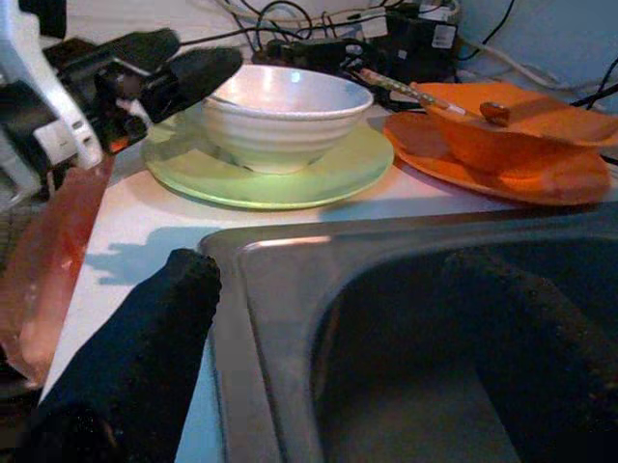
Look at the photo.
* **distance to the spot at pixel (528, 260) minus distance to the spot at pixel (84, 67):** 91 millimetres
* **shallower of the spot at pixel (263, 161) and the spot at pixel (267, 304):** the spot at pixel (267, 304)
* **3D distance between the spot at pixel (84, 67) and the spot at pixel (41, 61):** 22 millimetres
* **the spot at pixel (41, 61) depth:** 191 millimetres
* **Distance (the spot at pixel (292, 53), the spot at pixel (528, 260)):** 432 millimetres
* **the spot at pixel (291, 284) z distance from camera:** 221 millimetres
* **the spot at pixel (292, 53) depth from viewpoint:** 564 millimetres
